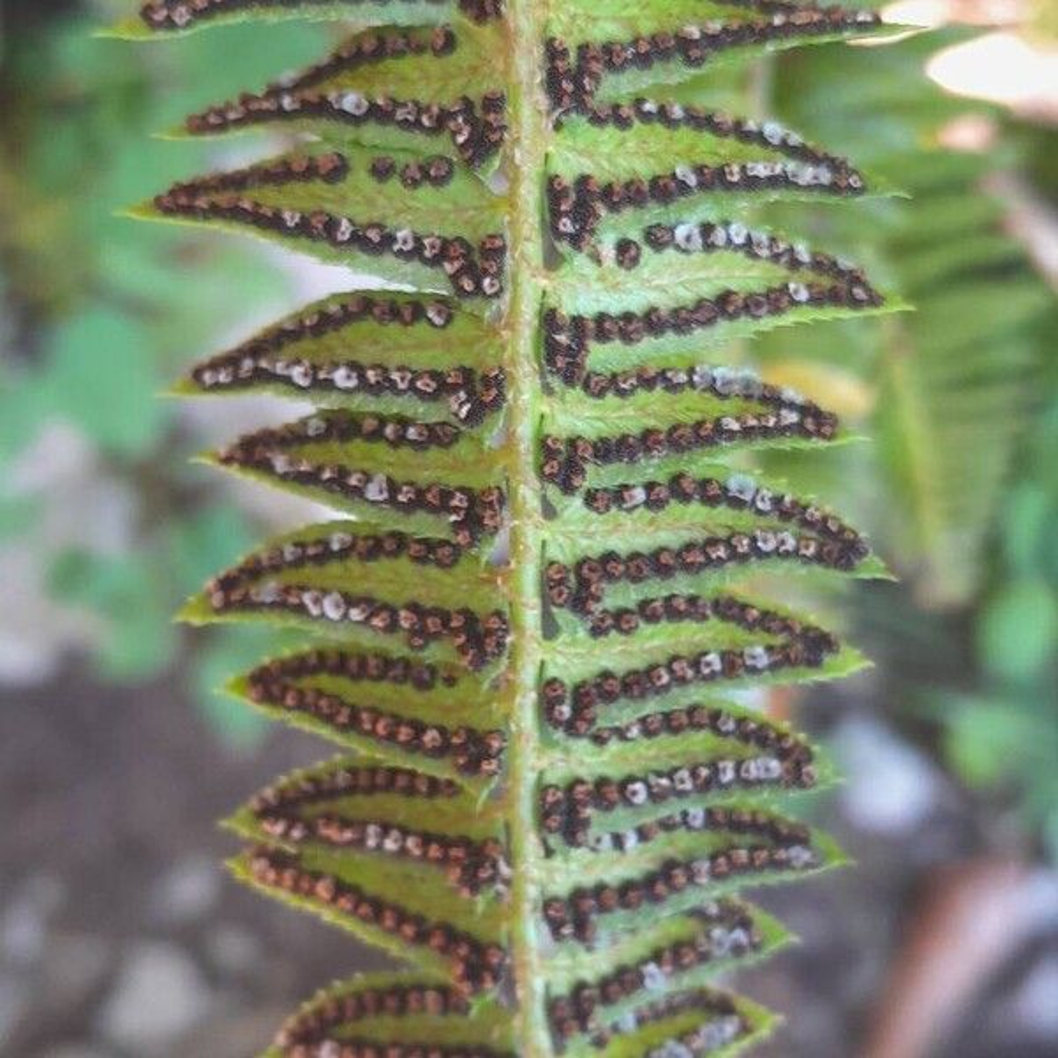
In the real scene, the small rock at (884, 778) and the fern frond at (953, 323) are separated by nine centimetres, point to point.
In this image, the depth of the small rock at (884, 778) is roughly twenty-seven centimetres.
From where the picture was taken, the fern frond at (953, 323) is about twenty centimetres away.
